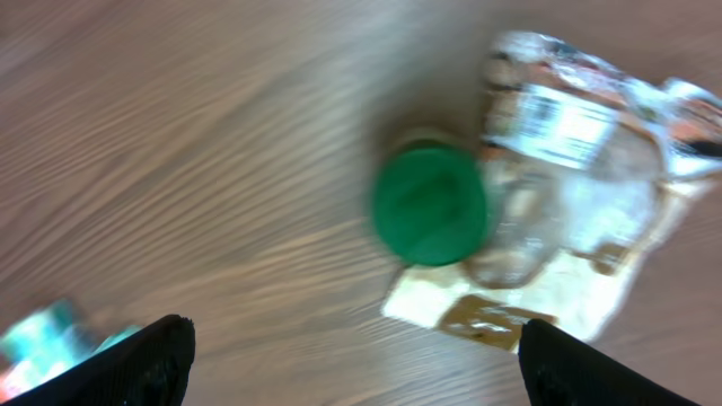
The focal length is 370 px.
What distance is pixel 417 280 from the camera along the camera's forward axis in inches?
11.10

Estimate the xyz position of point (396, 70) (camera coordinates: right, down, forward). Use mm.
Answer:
(26, -87, 244)

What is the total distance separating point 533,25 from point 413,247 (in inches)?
6.20

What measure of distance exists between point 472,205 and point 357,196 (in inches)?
4.30

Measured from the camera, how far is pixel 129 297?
34.1cm

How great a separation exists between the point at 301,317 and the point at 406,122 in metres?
0.189

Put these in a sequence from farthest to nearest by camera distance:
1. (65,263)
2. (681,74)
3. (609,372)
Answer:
(65,263)
(681,74)
(609,372)

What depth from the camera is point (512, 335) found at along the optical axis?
0.281m

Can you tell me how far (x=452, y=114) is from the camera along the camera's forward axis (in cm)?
24.8

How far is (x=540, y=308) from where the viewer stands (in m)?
0.262

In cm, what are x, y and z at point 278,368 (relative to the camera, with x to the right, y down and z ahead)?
(-7.5, 15.7, 34.4)

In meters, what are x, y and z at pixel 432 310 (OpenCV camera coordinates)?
(0.059, 0.087, 0.290)

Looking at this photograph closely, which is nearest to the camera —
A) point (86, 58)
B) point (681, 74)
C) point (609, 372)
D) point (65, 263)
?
point (609, 372)

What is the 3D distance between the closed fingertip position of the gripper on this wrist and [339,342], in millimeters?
247

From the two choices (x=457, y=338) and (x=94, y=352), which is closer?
(x=457, y=338)

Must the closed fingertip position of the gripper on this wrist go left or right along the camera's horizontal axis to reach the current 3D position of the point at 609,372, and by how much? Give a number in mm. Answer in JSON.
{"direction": "right", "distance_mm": 45}

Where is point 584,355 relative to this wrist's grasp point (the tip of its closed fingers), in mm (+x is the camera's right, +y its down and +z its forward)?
(44, -5, -24)

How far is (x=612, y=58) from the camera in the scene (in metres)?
0.224

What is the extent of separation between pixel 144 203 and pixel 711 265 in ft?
1.420

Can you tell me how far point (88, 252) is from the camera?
330mm

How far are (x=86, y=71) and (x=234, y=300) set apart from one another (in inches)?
8.50

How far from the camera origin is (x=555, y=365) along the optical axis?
0.255 ft

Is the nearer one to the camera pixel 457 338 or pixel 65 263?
pixel 457 338

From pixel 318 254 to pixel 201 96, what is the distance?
0.490 ft

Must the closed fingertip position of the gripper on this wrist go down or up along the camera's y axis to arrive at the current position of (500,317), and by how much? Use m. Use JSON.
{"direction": "down", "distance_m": 0.052}

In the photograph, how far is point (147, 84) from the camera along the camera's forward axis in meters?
0.271

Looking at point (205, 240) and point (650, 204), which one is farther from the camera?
point (205, 240)
